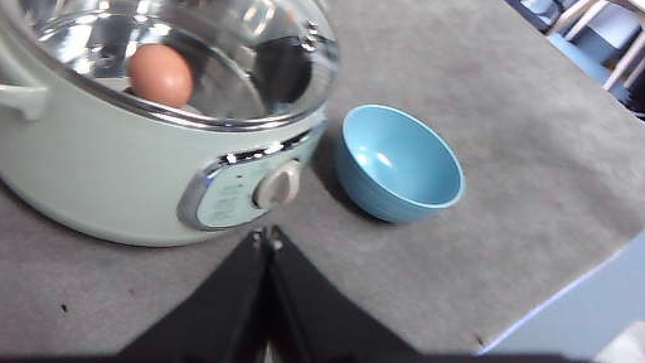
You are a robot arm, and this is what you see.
Along the gripper's pointing direction, the egg lies ahead of the fingertips by 0.293 m.
The off-center distance of the egg from the gripper centerline is 0.078 m left.
